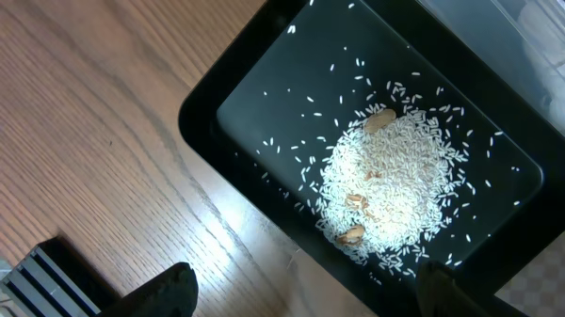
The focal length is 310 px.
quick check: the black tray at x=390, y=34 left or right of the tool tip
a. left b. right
b
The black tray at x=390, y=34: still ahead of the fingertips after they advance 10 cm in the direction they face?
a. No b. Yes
b
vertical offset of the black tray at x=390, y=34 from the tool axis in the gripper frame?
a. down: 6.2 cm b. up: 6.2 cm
b
